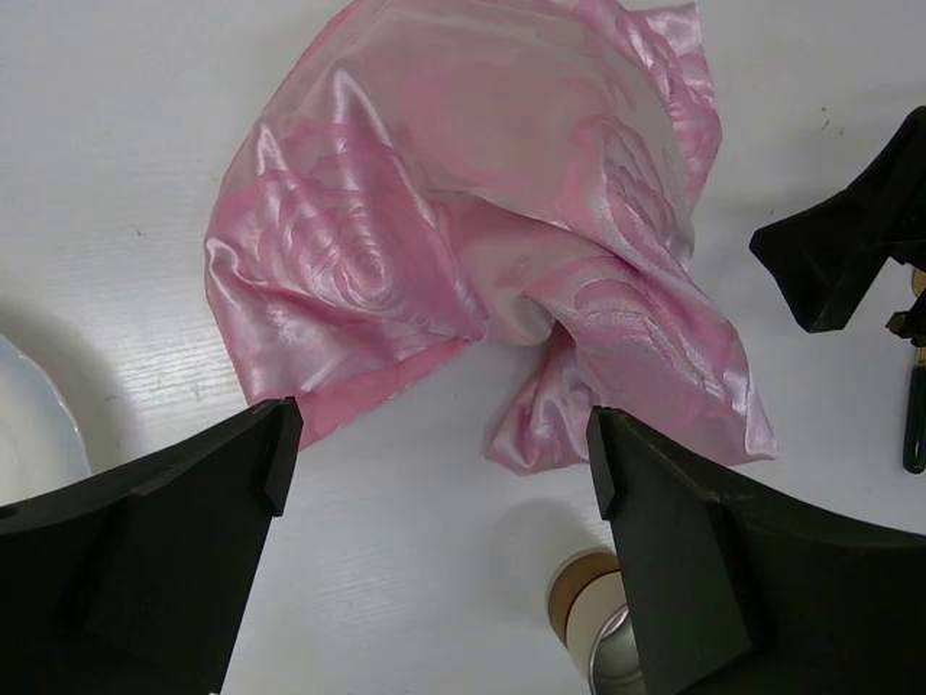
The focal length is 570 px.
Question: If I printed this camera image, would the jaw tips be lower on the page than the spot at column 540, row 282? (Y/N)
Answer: Y

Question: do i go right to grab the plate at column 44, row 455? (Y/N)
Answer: N

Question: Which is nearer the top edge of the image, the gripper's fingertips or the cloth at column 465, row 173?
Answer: the cloth at column 465, row 173

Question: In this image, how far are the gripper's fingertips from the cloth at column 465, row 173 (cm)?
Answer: 12.7

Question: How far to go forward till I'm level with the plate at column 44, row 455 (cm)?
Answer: 6.8

